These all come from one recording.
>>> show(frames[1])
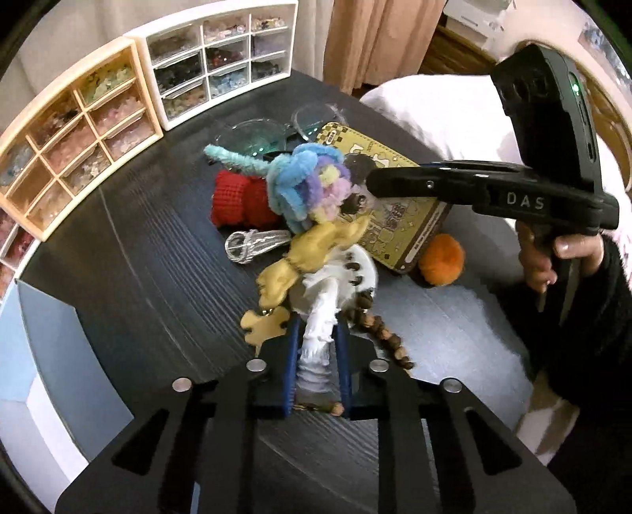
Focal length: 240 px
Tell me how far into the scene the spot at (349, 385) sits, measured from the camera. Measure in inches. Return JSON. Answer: {"result_in": 2.7}
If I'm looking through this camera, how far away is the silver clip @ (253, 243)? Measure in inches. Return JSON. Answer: {"result_in": 5.3}
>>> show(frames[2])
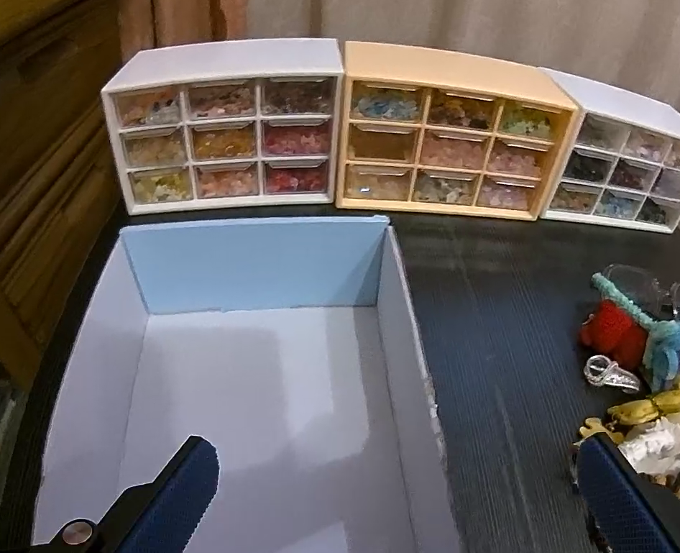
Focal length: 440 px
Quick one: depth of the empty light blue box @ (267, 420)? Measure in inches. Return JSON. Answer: {"result_in": 8.8}
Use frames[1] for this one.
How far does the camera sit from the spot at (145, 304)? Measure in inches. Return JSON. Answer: {"result_in": 4.8}
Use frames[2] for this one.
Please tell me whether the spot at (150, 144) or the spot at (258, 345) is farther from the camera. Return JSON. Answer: {"result": "spot at (150, 144)"}
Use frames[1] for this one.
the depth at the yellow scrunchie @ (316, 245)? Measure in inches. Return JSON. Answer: {"result_in": 4.4}
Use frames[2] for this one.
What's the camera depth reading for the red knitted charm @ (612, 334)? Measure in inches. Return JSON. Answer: {"result_in": 9.7}
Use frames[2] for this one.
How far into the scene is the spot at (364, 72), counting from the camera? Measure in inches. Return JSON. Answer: {"result_in": 11.5}
